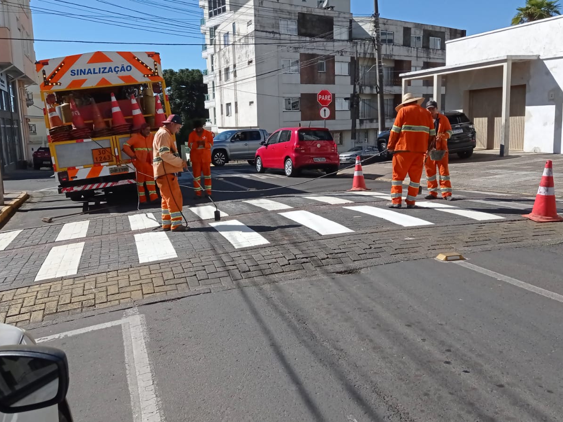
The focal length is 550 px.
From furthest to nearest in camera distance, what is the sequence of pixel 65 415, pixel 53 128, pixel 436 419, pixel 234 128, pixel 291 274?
pixel 234 128 > pixel 53 128 > pixel 291 274 > pixel 436 419 > pixel 65 415

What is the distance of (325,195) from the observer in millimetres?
12367

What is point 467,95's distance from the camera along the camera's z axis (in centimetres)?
2460

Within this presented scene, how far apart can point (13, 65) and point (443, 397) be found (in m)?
30.0

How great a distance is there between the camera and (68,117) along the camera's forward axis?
1232cm

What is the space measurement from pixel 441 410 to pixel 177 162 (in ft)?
19.4

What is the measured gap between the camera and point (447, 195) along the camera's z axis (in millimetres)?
10650

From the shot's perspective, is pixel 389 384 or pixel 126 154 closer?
pixel 389 384

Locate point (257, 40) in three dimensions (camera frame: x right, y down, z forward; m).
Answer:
(-1.98, -14.05, 44.80)

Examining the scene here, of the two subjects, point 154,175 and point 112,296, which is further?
point 154,175

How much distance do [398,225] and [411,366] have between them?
4500 millimetres

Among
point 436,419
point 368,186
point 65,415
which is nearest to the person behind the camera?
point 65,415

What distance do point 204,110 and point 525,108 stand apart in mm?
50699

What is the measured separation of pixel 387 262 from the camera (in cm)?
655

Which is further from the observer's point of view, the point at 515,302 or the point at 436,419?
the point at 515,302

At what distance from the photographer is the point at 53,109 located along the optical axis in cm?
1200

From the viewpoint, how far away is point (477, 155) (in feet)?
72.7

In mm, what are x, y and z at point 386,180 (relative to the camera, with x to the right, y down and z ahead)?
(3335, -989, 17525)

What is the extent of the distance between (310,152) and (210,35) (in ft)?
132

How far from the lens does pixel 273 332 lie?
465cm

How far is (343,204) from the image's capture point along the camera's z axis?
10.4m

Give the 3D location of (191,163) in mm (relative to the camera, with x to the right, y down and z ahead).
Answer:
(-2250, -1195, 13543)

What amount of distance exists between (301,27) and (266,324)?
4545cm
